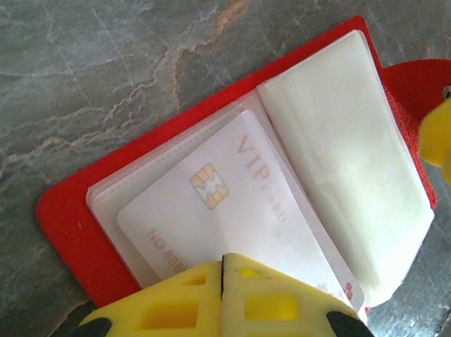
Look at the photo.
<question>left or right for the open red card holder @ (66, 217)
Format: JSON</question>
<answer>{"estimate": "left"}</answer>
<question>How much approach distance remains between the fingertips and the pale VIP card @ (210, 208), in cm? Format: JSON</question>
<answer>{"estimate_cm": 1.1}</answer>
